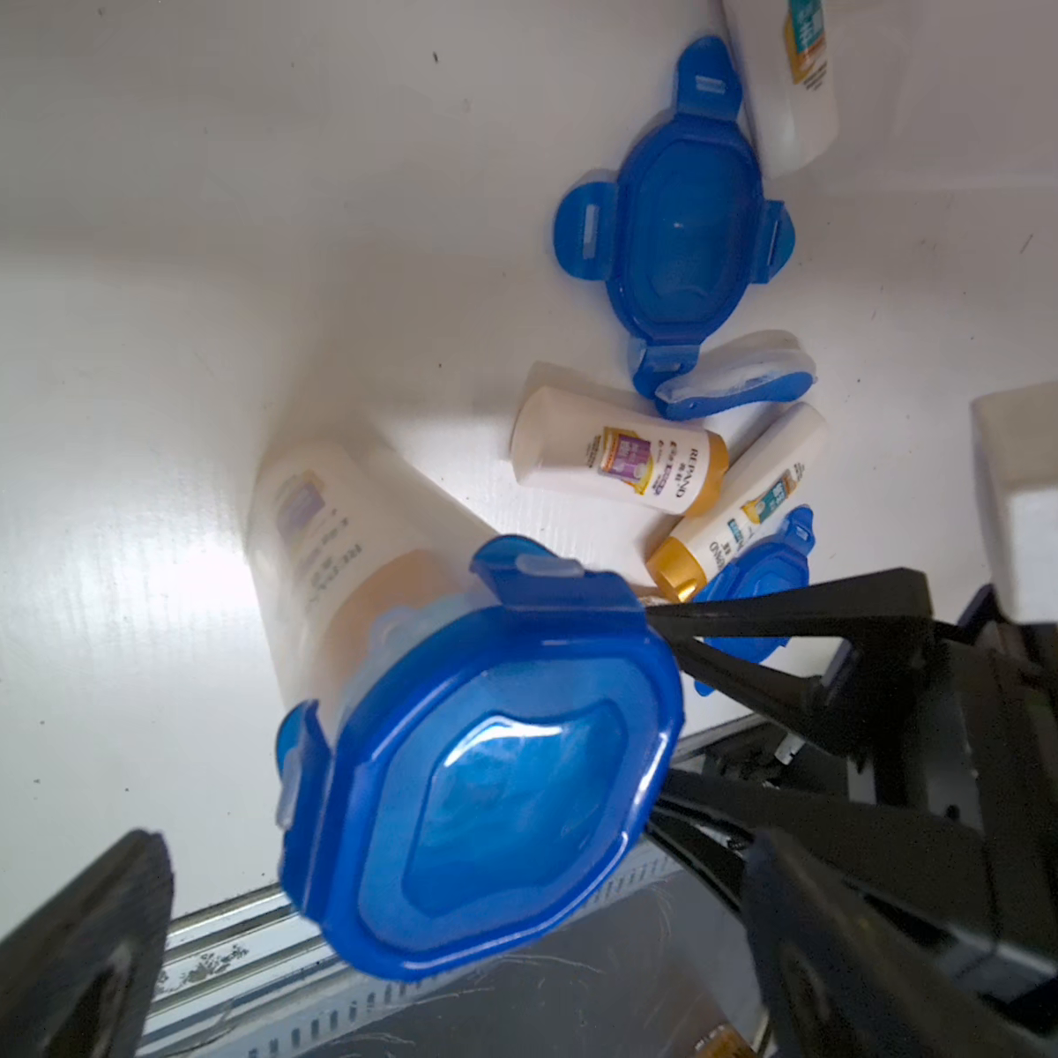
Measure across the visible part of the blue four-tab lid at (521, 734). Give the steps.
True span ≈ 7.9 cm
Opposite edges: (310, 918), (646, 626)
Apparent span = sqrt((646 - 310)^2 + (918 - 626)^2) = 445 px
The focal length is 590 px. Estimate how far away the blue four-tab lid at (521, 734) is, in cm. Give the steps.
Depth = focal length * true span / apparent span = 590 * 7.9 / 445 = 10.5 cm
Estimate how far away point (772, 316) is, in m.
0.300
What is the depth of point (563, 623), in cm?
10.8
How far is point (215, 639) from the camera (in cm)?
23.0
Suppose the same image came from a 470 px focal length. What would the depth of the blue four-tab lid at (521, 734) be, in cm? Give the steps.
Depth = focal length * true span / apparent span = 470 * 7.9 / 445 = 8.3 cm
